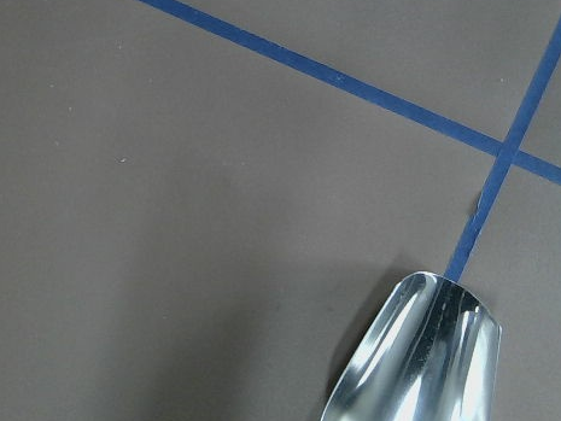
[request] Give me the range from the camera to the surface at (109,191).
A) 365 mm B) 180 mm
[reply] A
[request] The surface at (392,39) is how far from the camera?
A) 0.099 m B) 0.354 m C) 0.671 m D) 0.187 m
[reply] B
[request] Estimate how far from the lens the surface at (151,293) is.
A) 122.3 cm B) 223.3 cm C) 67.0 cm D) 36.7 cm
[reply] D
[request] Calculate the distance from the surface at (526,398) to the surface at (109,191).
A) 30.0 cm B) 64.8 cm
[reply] A
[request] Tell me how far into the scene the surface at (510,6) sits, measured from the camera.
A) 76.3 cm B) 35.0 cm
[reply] B
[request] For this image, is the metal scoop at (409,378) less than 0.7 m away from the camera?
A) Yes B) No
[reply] A
